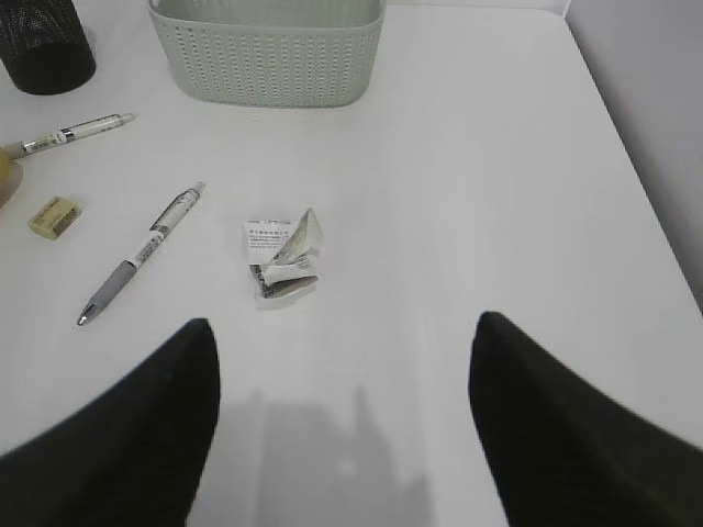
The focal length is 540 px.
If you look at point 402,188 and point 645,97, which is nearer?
point 402,188

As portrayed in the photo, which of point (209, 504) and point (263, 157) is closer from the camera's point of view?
point (209, 504)

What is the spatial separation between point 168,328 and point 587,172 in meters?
0.38

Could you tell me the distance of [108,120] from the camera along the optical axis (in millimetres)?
493

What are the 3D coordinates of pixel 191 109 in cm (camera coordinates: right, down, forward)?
(-15.5, -12.8, 51.7)

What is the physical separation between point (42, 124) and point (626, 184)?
527mm

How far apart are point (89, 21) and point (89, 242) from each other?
0.32 m

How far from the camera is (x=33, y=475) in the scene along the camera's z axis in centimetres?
6.6

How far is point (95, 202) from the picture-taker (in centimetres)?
44.2

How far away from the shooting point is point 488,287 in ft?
1.33

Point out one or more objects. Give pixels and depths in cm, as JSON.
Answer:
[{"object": "crumpled waste paper", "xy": [280, 260], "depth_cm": 39.5}]

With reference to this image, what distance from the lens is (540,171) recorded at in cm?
48.4

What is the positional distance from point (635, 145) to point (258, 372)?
1.371ft

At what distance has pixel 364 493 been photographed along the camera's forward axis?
0.32 metres

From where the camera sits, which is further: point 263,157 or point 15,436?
point 263,157

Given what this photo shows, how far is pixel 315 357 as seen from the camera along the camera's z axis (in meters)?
0.37

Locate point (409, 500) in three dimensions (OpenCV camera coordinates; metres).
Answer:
(0.032, 0.149, 0.314)

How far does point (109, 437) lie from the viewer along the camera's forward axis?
75 mm
